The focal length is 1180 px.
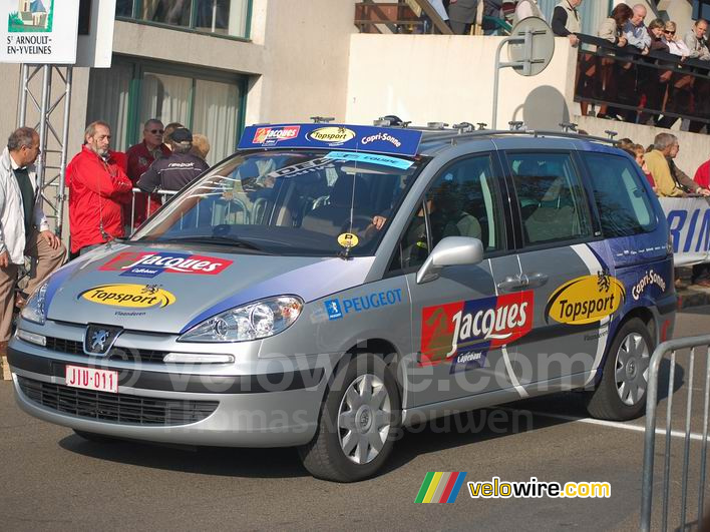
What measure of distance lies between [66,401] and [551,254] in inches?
125

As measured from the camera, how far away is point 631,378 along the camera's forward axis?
8.22m

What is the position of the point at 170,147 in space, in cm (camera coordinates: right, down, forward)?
(-193, -124, 1230)

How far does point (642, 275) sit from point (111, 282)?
389 centimetres

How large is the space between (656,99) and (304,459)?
15.2m

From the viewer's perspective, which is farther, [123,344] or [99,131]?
[99,131]

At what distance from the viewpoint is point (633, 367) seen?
27.0 ft

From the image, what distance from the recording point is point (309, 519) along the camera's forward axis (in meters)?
5.56

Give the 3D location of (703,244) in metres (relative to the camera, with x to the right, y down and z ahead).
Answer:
(4.88, -0.29, 16.51)

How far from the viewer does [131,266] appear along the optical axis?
21.1 ft

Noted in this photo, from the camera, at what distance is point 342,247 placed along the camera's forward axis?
646cm

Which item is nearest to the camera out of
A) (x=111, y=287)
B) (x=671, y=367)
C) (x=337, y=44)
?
(x=671, y=367)

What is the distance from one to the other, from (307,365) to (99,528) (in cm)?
129

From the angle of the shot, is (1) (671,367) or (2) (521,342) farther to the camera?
(2) (521,342)

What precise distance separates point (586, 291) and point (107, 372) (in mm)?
3331

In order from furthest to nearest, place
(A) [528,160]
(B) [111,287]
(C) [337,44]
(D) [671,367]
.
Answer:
(C) [337,44], (A) [528,160], (B) [111,287], (D) [671,367]

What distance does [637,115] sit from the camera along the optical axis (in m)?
19.7

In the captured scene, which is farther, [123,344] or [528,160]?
[528,160]

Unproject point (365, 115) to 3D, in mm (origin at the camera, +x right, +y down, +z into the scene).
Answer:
(172, -2452, 19174)

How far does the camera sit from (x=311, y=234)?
6650mm

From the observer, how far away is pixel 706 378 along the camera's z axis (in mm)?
5373

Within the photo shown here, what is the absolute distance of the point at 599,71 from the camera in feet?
60.0

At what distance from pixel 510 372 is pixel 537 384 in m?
0.32
